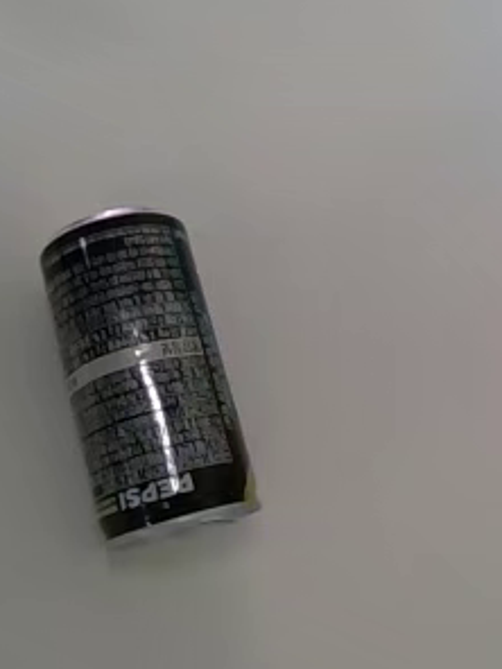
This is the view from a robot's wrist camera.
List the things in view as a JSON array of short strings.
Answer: ["can", "plain grey surface"]
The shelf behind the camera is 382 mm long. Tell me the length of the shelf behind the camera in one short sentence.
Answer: The shelf behind the camera is 382 mm long.
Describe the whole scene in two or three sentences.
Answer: A black Pepsi can covered in small pale print lies on a plain grey surface, left of the middle of the view. Its lettering appears upside down, and light reflects in a bright streak along its side. The rest of the surface is empty.
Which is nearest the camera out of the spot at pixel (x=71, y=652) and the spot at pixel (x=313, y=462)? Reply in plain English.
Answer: The nearer one is the spot at pixel (x=71, y=652).
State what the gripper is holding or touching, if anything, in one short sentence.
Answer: The gripper isn't visible, and nothing is seen being held or touched by it.
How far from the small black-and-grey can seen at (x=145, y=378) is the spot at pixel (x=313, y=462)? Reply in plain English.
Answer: ~0.092 m
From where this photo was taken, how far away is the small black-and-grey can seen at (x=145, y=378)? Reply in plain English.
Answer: The depth is 0.271 m.
